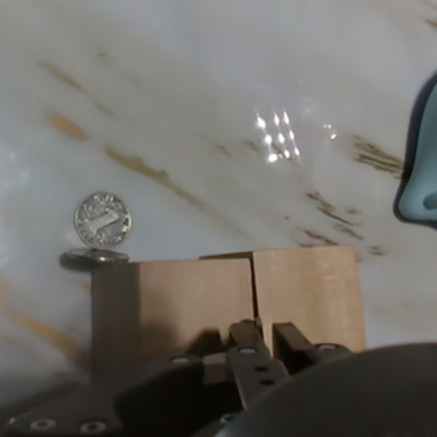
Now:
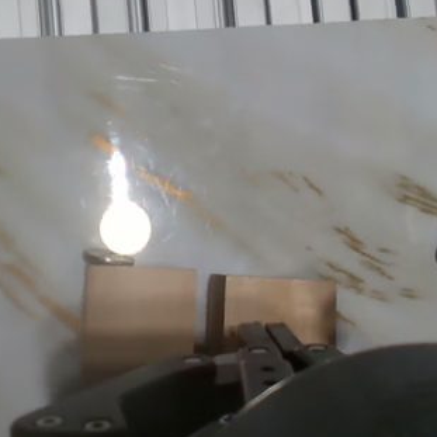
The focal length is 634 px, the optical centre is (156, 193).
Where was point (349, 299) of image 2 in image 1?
hidden
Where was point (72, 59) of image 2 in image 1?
[12, 26]
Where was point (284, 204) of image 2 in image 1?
[258, 175]
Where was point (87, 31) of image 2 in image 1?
out of view
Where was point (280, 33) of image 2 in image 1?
out of view
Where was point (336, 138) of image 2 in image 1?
[295, 102]
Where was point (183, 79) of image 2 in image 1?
[140, 46]
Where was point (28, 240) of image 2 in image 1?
out of view
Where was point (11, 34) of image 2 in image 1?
out of view
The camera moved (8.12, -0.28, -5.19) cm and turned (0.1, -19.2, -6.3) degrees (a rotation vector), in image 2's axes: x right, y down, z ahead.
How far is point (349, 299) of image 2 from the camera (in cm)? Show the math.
Same point in image 1: hidden, so can't triangulate
Depth ≈ 31.9 cm
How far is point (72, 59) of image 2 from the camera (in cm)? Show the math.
Same point in image 1: (12, 26)
Lens distortion: small
With the camera's turn undone = (12, 26) rotated by (-0.1, 19.2, 6.3) degrees = (246, 27)
Disparity in x = 246 − 72 = 174 px
Pixels from centre = 246 − 156 = 90 px
Depth = (focal length × move right − pixels from centre × move ahead) ÷ disparity = (634 × 8.12 − 90 × (-5.19)) ÷ 174 = (5148.08 − (-467.1)) ÷ 174 = 5615.18 ÷ 174 = 32.3 cm
